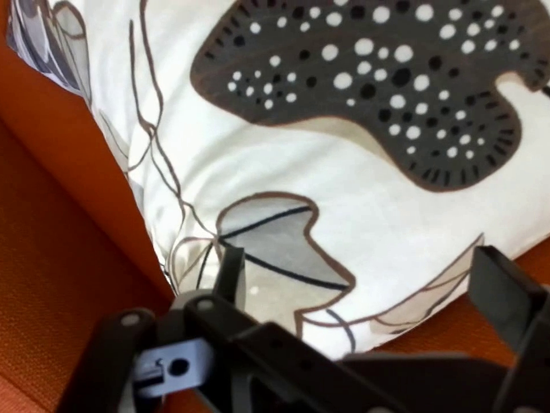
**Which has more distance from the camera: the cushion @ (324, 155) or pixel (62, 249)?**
From the camera's viewpoint, the farther of pixel (62, 249) and the cushion @ (324, 155) is pixel (62, 249).

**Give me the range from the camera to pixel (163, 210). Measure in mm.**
Relative to the camera, pixel (163, 210) sits at a depth of 241 mm.

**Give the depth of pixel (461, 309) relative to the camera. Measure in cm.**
Pixel (461, 309) is at a depth of 26 cm.

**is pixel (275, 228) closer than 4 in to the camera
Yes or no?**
no

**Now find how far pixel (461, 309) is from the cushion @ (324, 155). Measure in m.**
The cushion @ (324, 155) and pixel (461, 309) sit about 0.15 m from each other.

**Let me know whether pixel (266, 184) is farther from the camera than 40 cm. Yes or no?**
no

